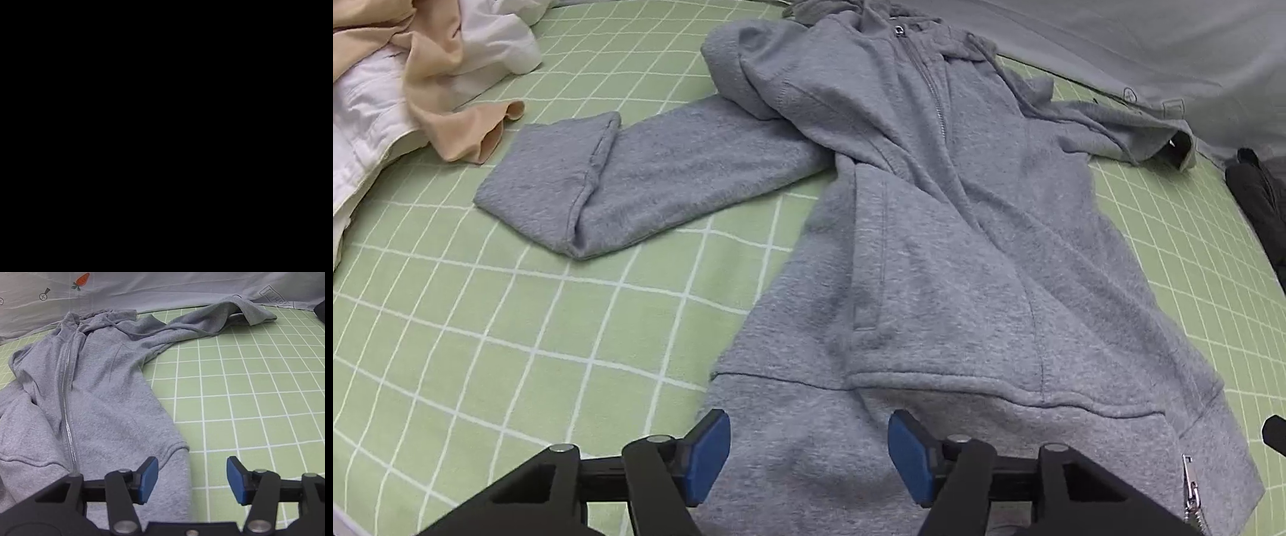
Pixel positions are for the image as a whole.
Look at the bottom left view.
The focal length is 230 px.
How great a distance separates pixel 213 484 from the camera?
0.226 meters

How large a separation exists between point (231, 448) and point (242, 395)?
0.305ft

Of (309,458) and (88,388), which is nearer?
(309,458)

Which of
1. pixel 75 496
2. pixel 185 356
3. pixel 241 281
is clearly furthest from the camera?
pixel 241 281

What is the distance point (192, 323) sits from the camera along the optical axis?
1.524ft

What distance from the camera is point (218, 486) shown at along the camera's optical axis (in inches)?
8.81

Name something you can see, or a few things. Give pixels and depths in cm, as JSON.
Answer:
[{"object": "green checked sheet", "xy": [281, 406], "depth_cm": 28.6}]

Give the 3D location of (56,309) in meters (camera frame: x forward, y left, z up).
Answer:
(0.628, 0.347, 0.297)

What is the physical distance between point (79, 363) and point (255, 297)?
0.485 m

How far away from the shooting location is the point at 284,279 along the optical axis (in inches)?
18.98

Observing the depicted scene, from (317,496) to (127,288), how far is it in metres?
0.669

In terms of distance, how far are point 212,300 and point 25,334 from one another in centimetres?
62.7

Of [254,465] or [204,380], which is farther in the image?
[204,380]

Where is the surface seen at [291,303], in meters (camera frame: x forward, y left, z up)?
(0.528, -0.358, 0.291)

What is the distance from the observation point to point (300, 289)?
1.617ft

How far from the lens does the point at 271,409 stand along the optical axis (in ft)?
0.935

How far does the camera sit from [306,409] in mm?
272

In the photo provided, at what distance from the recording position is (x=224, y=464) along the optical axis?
0.241m
